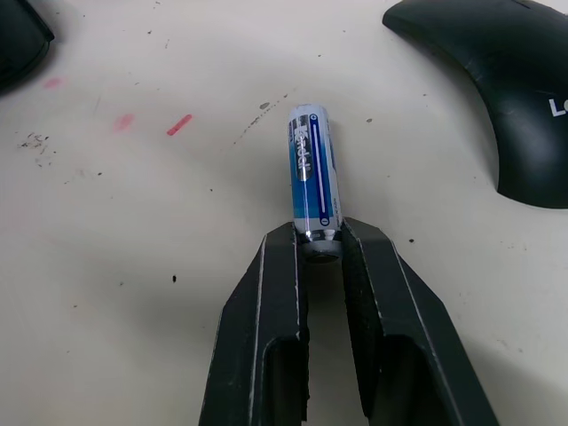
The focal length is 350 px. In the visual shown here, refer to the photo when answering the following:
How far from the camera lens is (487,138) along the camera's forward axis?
0.117m

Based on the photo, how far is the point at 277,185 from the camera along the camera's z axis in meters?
0.111

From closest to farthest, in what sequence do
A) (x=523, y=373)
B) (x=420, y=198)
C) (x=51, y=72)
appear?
(x=523, y=373) → (x=420, y=198) → (x=51, y=72)

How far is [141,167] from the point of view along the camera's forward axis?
0.119 m

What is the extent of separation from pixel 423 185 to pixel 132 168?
97 millimetres

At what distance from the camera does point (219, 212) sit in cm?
10.9

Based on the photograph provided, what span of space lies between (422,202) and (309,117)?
0.044 m

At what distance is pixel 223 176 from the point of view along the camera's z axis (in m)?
0.115

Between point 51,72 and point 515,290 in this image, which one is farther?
point 51,72

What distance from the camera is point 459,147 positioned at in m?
0.115

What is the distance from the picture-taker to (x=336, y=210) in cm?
9.6

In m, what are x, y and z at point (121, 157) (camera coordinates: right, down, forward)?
(-0.057, -0.018, 0.122)

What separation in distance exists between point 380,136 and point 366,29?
0.058m

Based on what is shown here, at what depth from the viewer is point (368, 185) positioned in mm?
109

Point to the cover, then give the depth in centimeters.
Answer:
(496,80), 10.6 centimeters

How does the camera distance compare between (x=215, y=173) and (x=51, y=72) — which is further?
(x=51, y=72)

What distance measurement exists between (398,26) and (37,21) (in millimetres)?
151

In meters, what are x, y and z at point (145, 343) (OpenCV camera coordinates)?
(-0.037, 0.036, 0.093)
